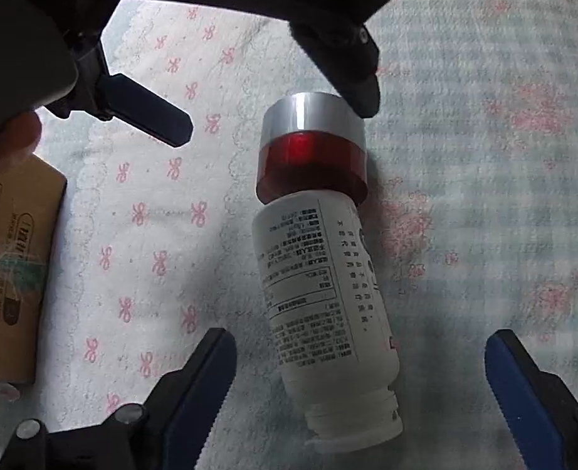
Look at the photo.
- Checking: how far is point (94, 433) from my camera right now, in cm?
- 7.5 centimetres.
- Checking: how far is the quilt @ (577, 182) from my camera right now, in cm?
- 15.6 centimetres.
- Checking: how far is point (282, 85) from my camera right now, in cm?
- 23.5 centimetres.
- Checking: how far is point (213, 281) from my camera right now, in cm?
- 20.8 centimetres.
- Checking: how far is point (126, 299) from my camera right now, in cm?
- 22.3 centimetres.
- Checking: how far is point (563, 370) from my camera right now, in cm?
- 13.4 centimetres.
